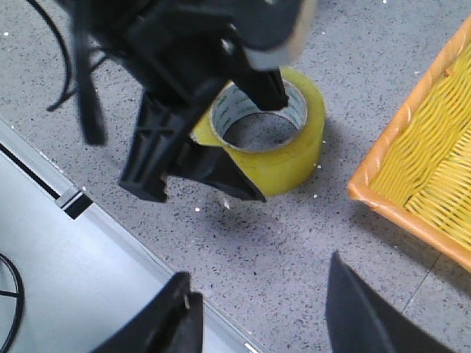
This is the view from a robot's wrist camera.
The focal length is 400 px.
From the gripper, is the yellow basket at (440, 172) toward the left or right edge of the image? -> right
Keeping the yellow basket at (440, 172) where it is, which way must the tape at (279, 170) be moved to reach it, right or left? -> right
